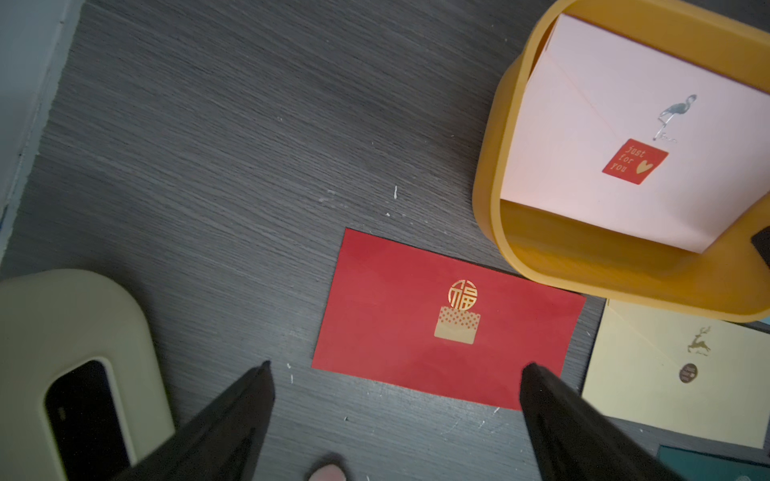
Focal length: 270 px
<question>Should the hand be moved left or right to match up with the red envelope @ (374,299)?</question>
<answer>The red envelope @ (374,299)? left.</answer>
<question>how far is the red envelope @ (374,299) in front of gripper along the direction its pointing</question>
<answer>Still 0.112 m.</answer>
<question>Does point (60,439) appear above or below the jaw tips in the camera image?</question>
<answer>In the camera image, point (60,439) is below the jaw tips.</answer>
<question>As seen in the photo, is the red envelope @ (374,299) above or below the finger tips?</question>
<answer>In the photo, the red envelope @ (374,299) is above the finger tips.</answer>
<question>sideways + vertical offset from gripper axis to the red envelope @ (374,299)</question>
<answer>Move the gripper 0.013 m to the left and 0.058 m down.</answer>
